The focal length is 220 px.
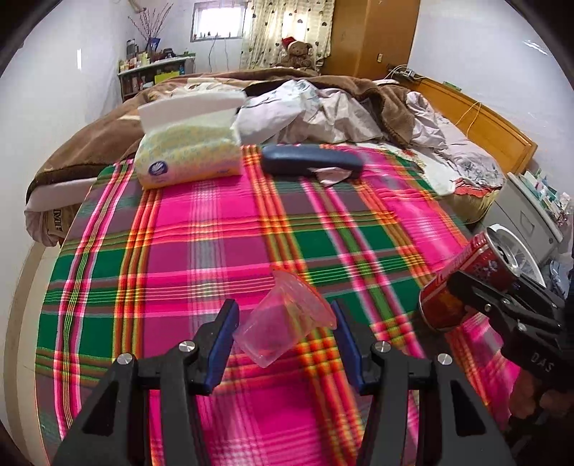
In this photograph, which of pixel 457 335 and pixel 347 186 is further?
pixel 347 186

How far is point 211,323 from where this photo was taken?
0.304 ft

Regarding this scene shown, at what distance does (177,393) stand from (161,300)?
0.120 m

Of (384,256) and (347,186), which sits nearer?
(384,256)

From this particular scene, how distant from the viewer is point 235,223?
21.6 centimetres

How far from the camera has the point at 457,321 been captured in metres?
0.130

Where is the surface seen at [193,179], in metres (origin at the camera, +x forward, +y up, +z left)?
(0.246, 0.083, 0.110)

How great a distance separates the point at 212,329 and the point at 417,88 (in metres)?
2.099

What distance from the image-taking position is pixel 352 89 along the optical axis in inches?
25.65

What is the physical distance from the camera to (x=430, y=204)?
294mm

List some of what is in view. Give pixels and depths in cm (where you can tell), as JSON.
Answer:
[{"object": "plaid cloth", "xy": [201, 229], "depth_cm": 20.5}, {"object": "clear plastic cup", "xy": [283, 323]}]

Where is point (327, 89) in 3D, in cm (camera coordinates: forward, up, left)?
(62.0, 55.4, -15.5)

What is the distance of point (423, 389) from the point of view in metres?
0.060

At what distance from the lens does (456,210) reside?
66.2 centimetres

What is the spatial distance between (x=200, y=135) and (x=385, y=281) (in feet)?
0.848

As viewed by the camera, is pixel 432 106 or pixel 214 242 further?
pixel 432 106

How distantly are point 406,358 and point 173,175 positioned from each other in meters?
0.271

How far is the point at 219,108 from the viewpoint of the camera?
21.8 centimetres
